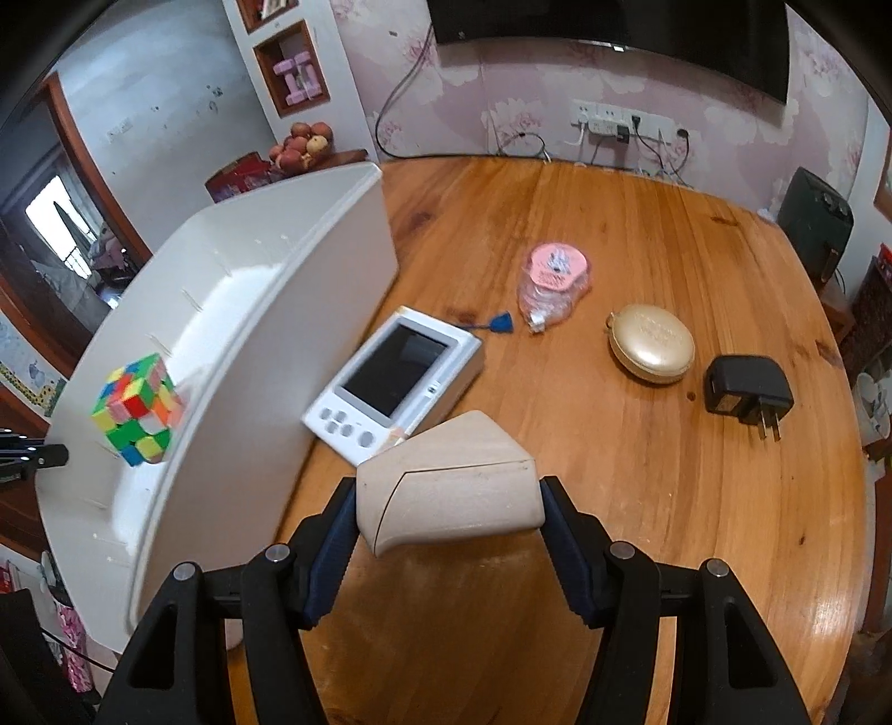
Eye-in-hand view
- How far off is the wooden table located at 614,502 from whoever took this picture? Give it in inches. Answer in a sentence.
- The wooden table located at 614,502 has a depth from the camera of 5.9 in.
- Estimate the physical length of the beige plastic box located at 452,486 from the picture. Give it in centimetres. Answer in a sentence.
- Along its longest axis, the beige plastic box located at 452,486 measures 5.9 cm.
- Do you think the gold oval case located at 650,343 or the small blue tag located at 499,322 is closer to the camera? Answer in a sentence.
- Comparing the gold oval case located at 650,343 with the small blue tag located at 499,322, the nearer to the camera is the gold oval case.
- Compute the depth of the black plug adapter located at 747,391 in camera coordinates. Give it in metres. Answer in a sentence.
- The distance between the lens and the black plug adapter located at 747,391 is 0.137 m.
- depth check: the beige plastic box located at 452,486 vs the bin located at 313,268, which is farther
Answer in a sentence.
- Looking at the beige plastic box located at 452,486 and the bin located at 313,268, the one further back is the bin.
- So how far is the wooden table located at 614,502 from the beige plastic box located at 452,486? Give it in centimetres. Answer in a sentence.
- The estimated distance from the beige plastic box located at 452,486 to the wooden table located at 614,502 is 9.3 cm.
